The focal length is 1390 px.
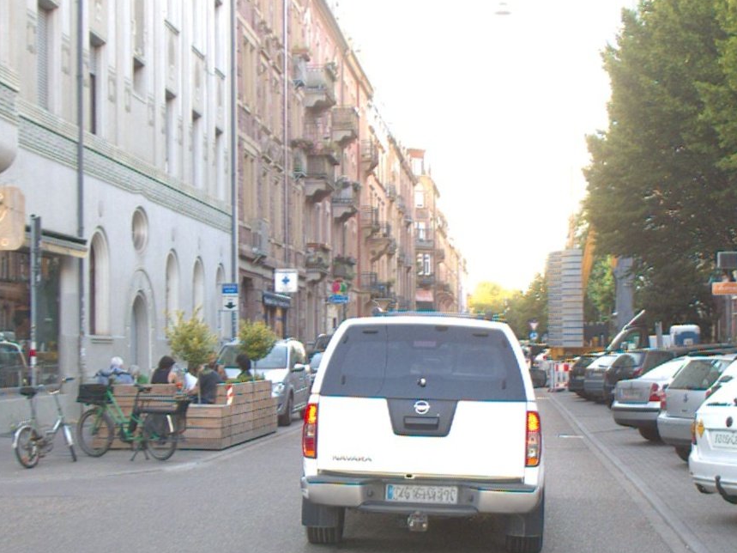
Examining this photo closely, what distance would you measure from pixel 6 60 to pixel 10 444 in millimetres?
5546

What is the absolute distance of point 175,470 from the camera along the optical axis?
53.5 feet

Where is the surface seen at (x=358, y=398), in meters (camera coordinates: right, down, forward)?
(-0.07, 0.82, 9.73)

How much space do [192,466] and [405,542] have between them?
6.68 meters

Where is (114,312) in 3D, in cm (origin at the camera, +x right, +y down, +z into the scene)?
(-537, 72, 2911)

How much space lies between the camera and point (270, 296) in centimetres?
4789

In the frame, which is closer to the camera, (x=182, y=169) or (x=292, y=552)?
(x=292, y=552)

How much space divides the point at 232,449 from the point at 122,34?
12.8 meters

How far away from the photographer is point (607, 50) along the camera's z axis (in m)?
39.6

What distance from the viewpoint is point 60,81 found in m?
25.9

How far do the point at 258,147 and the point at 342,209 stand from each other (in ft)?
67.9

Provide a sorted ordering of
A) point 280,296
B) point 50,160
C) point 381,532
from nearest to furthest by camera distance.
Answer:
point 381,532 < point 50,160 < point 280,296

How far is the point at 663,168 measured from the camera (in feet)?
118

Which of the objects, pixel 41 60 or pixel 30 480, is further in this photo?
pixel 41 60

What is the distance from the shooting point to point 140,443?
60.8 ft

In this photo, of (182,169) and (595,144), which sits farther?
(595,144)

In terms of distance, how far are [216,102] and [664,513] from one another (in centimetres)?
2850

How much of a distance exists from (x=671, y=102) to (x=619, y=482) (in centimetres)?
2011

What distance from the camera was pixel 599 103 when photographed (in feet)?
140

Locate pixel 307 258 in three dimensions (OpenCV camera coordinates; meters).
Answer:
(-2.51, -0.68, 57.16)

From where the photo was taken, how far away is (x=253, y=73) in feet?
149

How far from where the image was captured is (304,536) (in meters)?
11.0

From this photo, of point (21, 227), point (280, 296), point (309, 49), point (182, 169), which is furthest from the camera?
point (309, 49)
